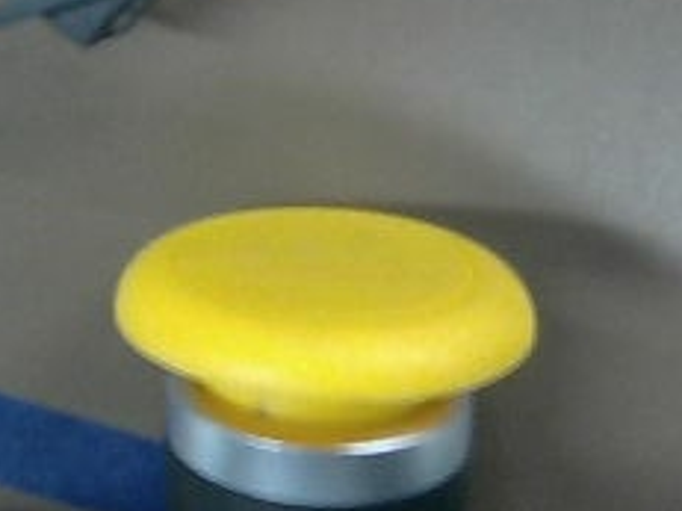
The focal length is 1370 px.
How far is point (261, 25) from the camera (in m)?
0.15
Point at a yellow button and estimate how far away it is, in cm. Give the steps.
Location: (320, 317)
Edge pixels: (116, 309), (532, 326)
Apparent size = √((532 − 116)² + (326 − 309)²) = 416 px
Physical size ≈ 3.8 cm
Distance from the camera = focal length × physical size / apparent size = 1370 × 3.8 / 416 = 12.5 cm
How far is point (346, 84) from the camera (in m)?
0.15
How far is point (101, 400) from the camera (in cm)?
15.1
